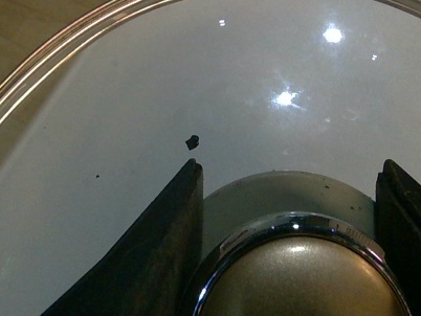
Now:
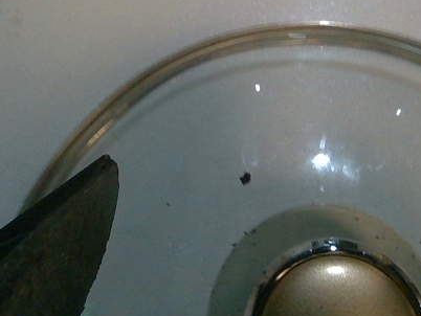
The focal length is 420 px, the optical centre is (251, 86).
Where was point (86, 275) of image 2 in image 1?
on the gripper
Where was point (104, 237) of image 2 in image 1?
on the gripper
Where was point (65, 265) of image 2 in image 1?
on the gripper
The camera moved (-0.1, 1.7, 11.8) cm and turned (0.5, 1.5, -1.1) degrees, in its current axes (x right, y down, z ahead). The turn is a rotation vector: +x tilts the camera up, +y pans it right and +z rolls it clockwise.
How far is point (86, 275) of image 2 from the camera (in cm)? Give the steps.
In image 1: it moves with the camera, so can't triangulate
Estimated depth: about 8.7 cm
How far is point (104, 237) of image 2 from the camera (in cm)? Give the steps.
In image 1: it moves with the camera, so can't triangulate
Estimated depth: about 9.4 cm
